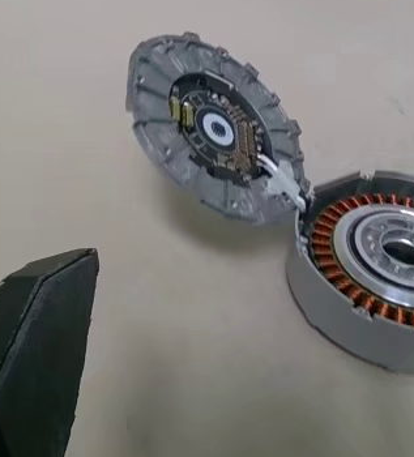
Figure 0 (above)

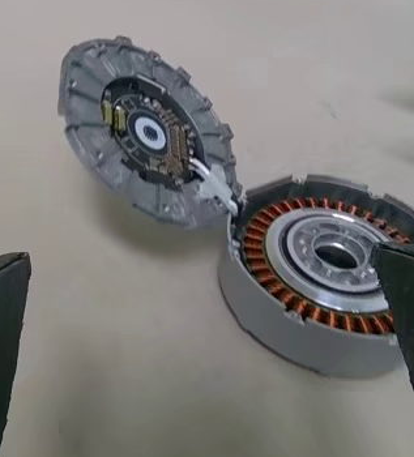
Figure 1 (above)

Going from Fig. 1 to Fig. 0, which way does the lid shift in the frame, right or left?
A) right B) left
A) right

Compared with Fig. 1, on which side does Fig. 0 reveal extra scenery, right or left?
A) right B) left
B) left

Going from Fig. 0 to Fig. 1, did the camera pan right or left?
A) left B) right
B) right

